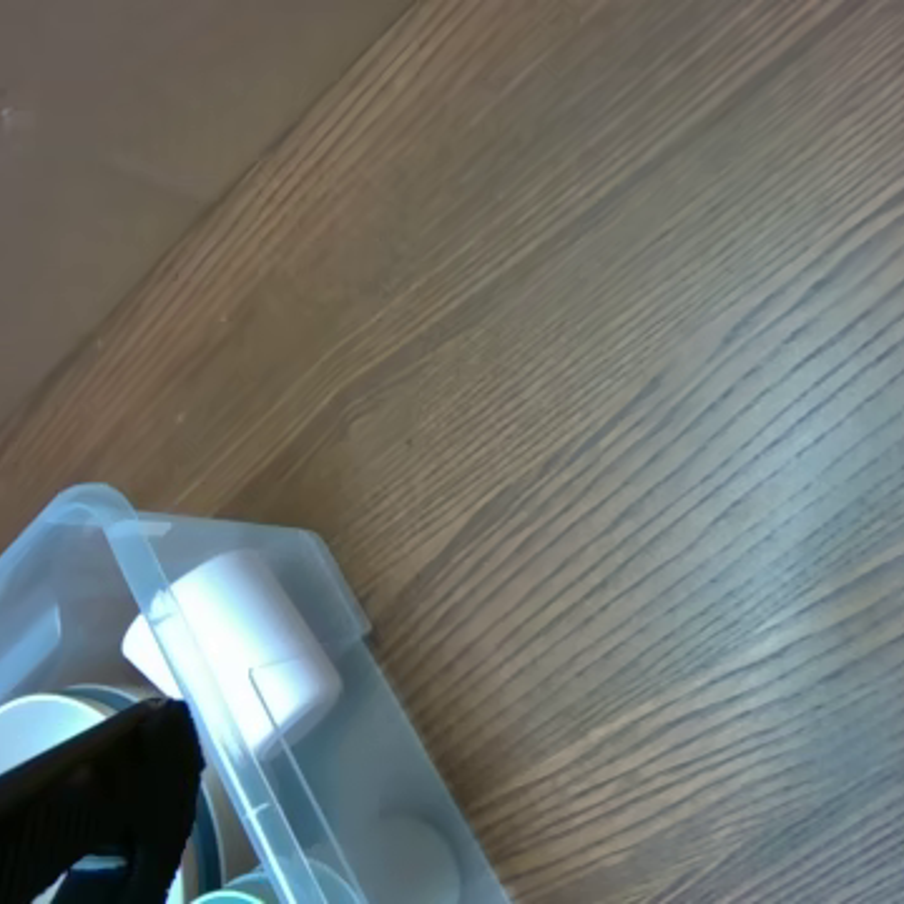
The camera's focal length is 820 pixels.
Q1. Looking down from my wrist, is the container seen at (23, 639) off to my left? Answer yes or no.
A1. yes

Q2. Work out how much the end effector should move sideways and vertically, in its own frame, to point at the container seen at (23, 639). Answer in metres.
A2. Move 0.264 metres left and 0.172 metres down.

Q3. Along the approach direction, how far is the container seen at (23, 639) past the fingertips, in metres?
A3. The container seen at (23, 639) is 0.240 metres ahead.

